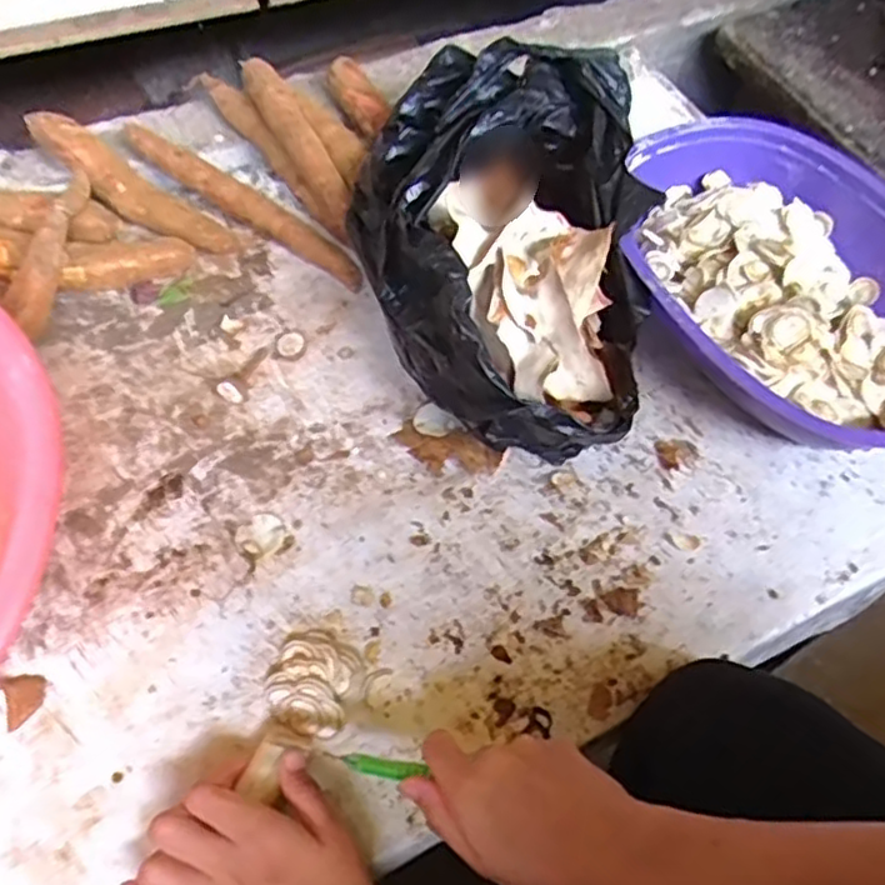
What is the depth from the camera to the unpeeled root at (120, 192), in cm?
62.4
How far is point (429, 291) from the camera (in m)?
0.504
